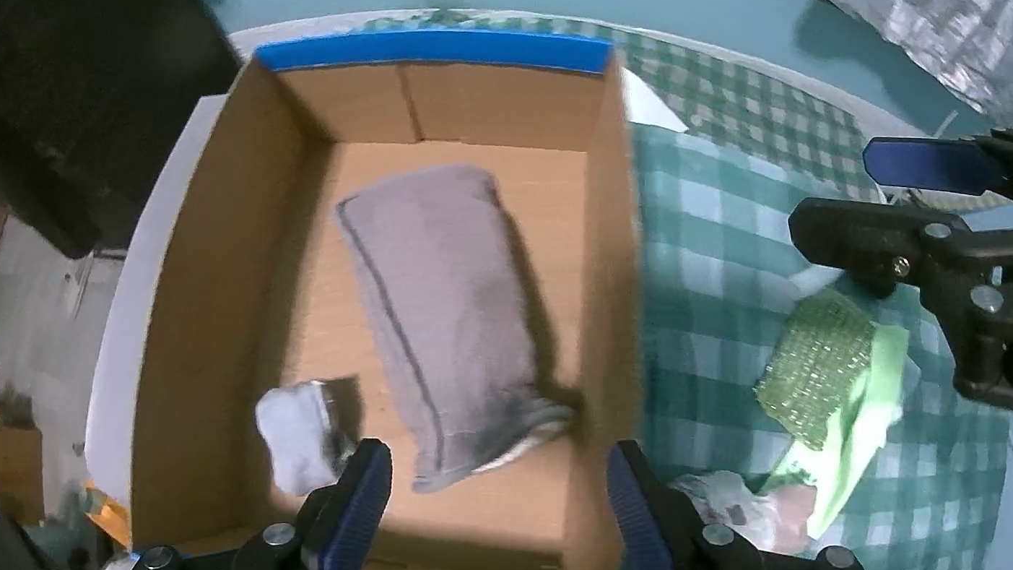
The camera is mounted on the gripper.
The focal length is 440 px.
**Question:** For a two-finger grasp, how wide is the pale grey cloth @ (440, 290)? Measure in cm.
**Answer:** The pale grey cloth @ (440, 290): about 8.6 cm.

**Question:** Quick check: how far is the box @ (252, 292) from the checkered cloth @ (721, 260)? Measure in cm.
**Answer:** 33.3 cm

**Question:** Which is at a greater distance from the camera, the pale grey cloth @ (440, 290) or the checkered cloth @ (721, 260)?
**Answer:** The checkered cloth.

